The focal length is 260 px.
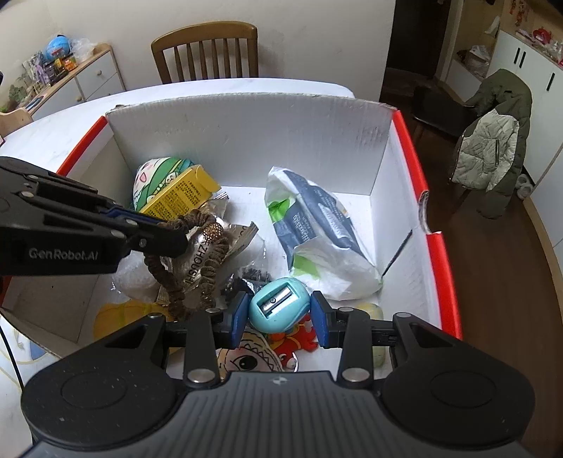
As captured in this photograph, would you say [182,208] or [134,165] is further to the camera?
[134,165]

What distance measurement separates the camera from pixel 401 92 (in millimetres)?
1951

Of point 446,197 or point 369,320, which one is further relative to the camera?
point 446,197

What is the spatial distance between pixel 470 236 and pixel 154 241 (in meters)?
1.447

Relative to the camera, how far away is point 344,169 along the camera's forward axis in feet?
0.799

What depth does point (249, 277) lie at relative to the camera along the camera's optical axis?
0.658 feet

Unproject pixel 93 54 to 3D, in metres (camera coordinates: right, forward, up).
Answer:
(-0.881, 0.788, 0.861)

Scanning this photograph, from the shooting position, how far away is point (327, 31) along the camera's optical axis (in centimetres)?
83.6

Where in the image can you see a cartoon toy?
(253, 356)

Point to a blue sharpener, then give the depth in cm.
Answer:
(280, 308), 13.3 cm

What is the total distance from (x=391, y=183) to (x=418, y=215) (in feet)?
0.214

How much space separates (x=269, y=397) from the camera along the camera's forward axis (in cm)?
4.9

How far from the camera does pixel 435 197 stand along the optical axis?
1260 millimetres

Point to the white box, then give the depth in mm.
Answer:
(246, 141), 230 mm

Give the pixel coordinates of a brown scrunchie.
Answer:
(190, 254)

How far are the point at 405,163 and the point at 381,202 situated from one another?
6.9 cm

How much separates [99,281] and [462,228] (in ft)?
4.841

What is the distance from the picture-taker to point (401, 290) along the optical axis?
0.517 feet

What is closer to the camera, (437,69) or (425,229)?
(425,229)

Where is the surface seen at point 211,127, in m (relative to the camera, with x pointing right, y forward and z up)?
(-0.061, 0.220, 0.098)

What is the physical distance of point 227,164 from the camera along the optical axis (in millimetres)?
255
